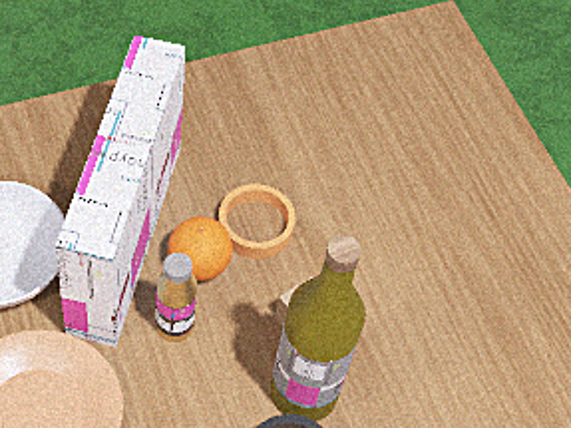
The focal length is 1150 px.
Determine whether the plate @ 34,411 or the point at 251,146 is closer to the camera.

The plate @ 34,411.

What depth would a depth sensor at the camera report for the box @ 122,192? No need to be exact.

Around 1.2 m.

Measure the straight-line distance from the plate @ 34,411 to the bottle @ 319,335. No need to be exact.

Around 0.3 m.

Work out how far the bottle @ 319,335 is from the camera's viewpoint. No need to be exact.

Around 1.1 m.

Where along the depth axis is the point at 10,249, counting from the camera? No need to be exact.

Around 1.3 m.

